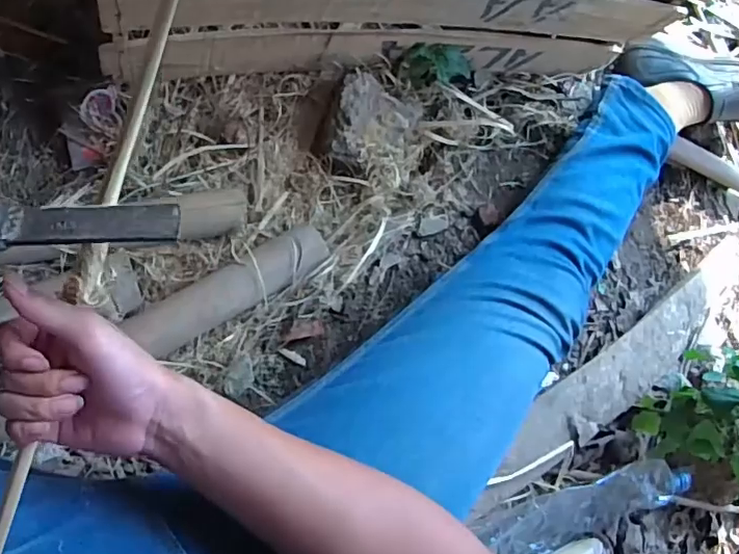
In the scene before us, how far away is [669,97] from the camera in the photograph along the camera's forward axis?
29.95 inches

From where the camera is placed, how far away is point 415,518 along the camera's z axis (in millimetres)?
363

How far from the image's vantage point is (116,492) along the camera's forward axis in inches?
15.70

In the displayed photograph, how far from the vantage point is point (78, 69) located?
57.8cm

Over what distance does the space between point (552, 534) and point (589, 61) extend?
56.5 cm

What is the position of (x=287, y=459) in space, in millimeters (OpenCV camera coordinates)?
(-46, 109, 370)

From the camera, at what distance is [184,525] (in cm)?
40.1

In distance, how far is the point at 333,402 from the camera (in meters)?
0.474

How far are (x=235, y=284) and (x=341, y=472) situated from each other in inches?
9.90

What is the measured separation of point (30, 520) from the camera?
364 millimetres

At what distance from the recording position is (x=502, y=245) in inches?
24.23

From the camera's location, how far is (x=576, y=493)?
26.74 inches

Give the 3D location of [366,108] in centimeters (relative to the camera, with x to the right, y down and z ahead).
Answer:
(0.2, -16.8, 63.5)

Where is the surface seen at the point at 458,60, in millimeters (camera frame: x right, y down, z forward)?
(107, -228, 662)

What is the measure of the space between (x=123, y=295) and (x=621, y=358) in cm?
58.2
